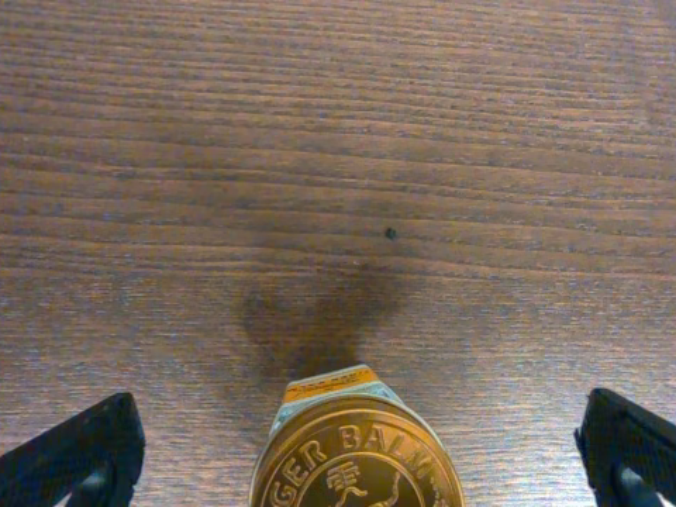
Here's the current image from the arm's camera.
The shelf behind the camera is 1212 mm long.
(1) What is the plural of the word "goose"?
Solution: Geese
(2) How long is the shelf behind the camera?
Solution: 1212 mm
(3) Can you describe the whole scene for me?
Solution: A small jar with an embossed gold lid sits on a dark brown wood-grain surface, near the bottom of the view. Dark gripper fingertips show at the lower left and lower right, and the rest of the surface is mostly empty apart from a small dark spot.
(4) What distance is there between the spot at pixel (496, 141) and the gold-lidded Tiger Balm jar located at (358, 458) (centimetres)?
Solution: approximately 10.8 centimetres
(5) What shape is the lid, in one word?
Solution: Round
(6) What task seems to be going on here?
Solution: The gripper seems to be lining up to pick up a small jar.
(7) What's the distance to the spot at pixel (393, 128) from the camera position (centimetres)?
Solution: approximately 14.5 centimetres
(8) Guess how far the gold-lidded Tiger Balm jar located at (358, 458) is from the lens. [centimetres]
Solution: approximately 8.2 centimetres
